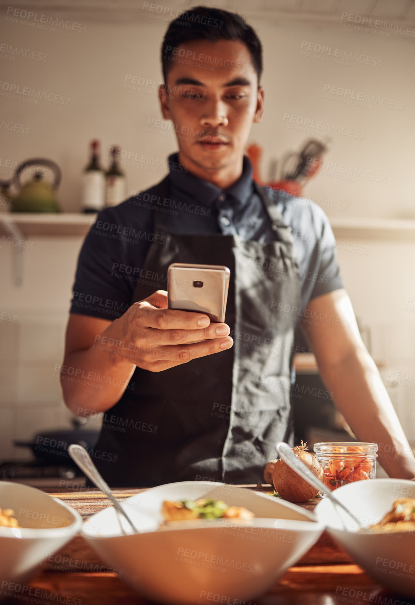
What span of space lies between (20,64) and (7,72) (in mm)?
80

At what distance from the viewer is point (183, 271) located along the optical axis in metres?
0.68

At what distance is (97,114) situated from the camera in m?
2.65

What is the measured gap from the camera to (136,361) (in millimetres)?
858

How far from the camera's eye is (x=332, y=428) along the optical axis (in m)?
2.18

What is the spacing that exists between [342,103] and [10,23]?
6.04ft

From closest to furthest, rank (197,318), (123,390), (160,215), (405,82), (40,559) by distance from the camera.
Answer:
(40,559) < (197,318) < (123,390) < (160,215) < (405,82)

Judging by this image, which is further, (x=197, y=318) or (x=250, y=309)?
(x=250, y=309)

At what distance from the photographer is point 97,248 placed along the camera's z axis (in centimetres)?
119

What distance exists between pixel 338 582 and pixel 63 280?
7.49 ft

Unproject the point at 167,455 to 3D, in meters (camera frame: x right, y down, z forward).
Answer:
(-0.09, 0.32, 1.07)

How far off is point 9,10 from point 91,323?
7.69 feet

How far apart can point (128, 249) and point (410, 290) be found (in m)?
2.01

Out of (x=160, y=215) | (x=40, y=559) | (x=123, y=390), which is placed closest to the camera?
(x=40, y=559)

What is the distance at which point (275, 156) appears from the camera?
2.71 metres

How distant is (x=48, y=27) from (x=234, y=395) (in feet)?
8.11

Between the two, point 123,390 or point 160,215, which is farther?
point 160,215

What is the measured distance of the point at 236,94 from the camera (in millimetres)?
1196

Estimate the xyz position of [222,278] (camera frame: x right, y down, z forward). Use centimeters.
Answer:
(2, -3, 69)

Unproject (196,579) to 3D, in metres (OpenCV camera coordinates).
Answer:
(-0.01, 0.22, 0.40)

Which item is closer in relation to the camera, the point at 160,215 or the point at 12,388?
the point at 160,215

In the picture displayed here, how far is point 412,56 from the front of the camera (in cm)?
283

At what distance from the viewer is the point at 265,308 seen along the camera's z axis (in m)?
1.22
